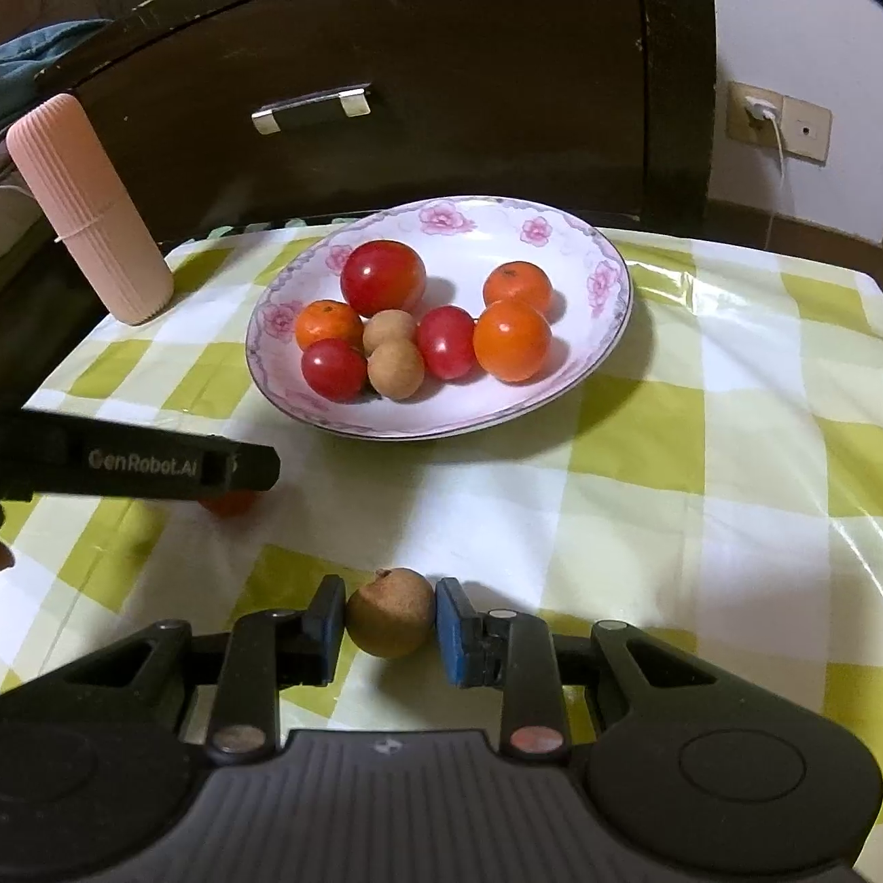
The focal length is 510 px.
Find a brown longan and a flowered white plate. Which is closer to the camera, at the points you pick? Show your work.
Brown longan: pixel (390, 625), depth ≈ 13.2 cm
Flowered white plate: pixel (452, 402), depth ≈ 21.5 cm
Compare the depths: 13.2 < 21.5
Closer to the camera: brown longan
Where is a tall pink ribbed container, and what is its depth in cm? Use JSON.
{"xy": [89, 211], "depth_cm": 26.6}
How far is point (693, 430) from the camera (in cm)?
18.2
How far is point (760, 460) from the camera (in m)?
0.164
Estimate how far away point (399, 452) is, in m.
0.215
